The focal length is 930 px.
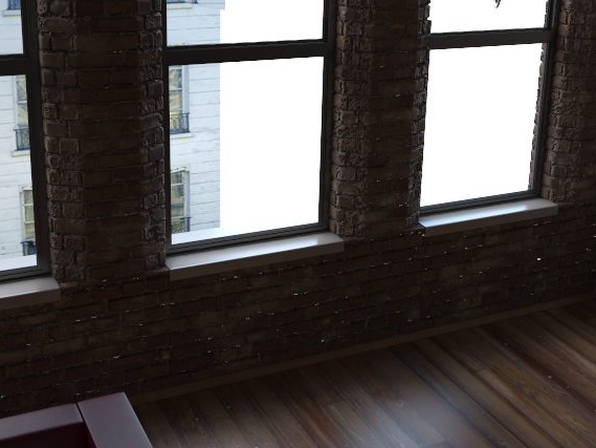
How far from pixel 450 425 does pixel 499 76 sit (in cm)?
198

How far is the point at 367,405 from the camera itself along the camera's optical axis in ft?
15.7

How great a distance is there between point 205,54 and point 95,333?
143cm

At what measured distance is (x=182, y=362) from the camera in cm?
482

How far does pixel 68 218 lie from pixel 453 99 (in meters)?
2.20

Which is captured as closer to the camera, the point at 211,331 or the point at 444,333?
the point at 211,331

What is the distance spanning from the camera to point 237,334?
16.1 feet

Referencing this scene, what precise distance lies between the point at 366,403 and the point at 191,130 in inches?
64.2

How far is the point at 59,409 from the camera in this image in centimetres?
365

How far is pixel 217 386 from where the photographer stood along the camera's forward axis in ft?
16.2

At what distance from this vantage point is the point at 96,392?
4677mm

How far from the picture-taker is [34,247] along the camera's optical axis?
14.7 feet

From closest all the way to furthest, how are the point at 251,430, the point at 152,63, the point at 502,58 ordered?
the point at 152,63 → the point at 251,430 → the point at 502,58

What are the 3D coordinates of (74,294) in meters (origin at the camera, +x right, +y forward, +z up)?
(-1.03, 4.44, -0.32)

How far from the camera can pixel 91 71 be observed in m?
4.11

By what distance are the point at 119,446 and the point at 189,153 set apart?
1.65 m

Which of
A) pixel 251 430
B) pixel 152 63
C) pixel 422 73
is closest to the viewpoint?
pixel 152 63

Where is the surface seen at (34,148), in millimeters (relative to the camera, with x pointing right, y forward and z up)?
(-1192, 4289, 346)

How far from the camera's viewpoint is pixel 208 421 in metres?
4.64

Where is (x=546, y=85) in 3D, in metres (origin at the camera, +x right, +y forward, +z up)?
(1.48, 5.41, 0.82)

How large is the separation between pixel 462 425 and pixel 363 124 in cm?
158

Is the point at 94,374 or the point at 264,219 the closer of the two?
the point at 94,374

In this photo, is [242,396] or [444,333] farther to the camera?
[444,333]
